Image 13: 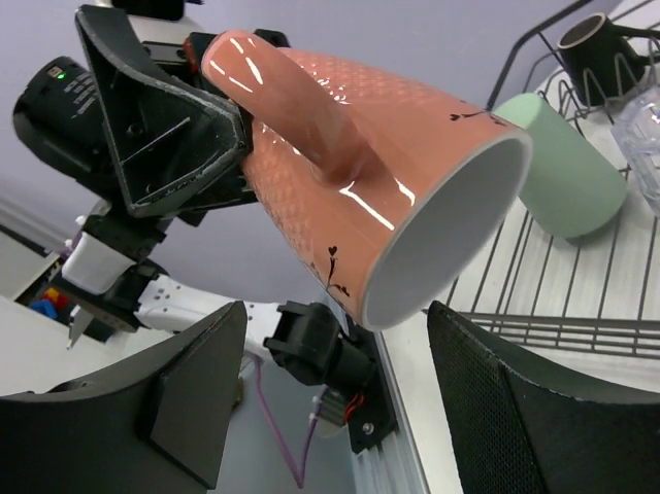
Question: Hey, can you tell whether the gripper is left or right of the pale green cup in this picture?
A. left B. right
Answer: A.

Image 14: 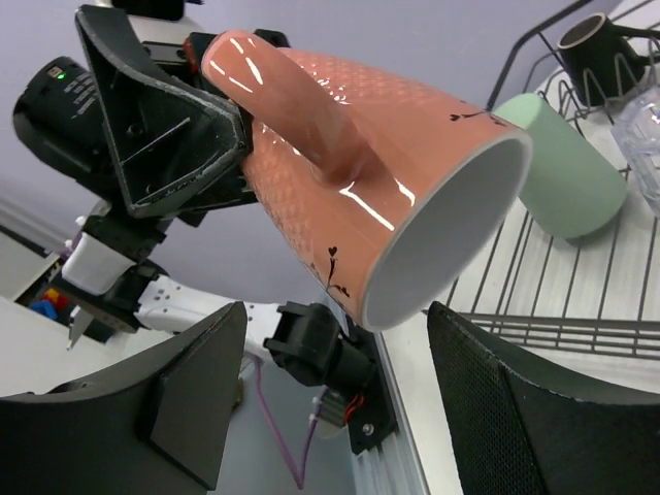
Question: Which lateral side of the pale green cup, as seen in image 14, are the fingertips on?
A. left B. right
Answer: A.

